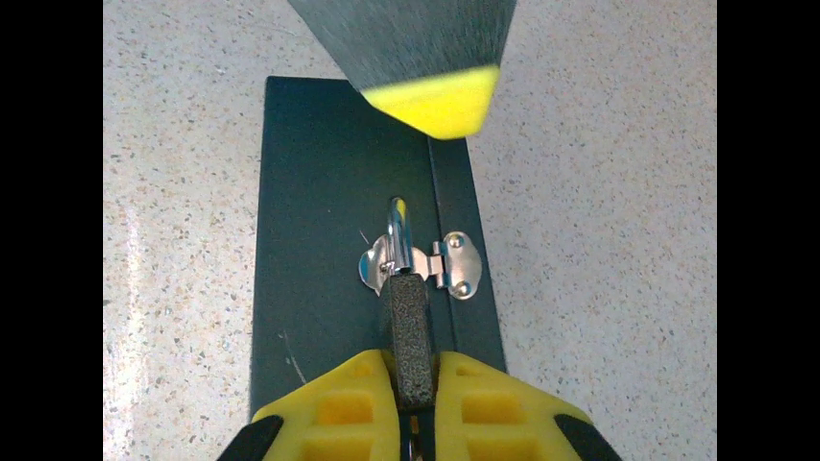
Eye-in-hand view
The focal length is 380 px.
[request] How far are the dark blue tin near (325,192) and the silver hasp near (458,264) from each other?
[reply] Straight line: 2.0 inches.
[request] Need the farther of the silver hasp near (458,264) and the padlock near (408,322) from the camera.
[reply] The silver hasp.
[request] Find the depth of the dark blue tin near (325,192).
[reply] Depth: 5.1 inches.
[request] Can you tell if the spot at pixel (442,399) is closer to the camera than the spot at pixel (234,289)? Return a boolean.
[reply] True
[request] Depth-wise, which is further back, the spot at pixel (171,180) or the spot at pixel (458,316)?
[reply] The spot at pixel (171,180) is more distant.
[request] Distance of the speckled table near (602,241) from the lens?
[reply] 12.0 inches from the camera.
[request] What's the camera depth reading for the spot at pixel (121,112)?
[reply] Maybe 10.5 inches.
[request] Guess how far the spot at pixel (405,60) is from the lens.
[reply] Close to 3.4 inches.
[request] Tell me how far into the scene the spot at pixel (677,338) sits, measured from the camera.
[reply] 11.4 inches.
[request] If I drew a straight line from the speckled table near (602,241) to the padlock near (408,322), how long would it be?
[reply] It comes to 10.8 inches.
